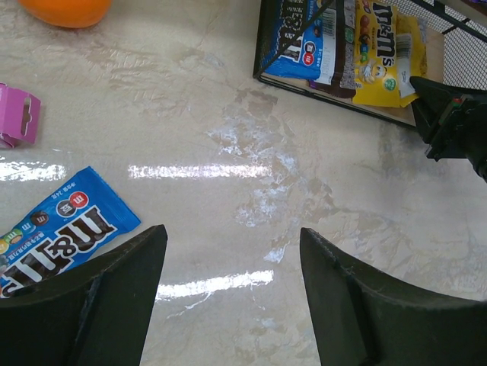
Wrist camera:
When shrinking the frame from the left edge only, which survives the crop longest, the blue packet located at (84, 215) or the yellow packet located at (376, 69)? the yellow packet
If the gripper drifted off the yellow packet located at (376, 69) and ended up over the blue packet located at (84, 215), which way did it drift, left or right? left
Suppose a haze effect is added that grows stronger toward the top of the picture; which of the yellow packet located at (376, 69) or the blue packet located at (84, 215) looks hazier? the yellow packet
